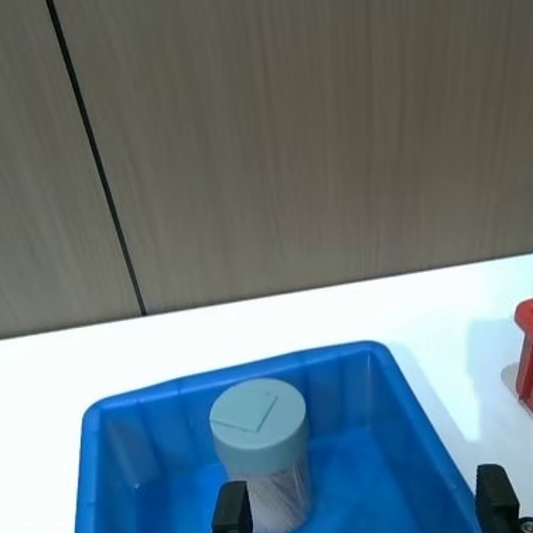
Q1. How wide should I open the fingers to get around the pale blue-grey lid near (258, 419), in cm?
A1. Probably around 4.5 centimetres.

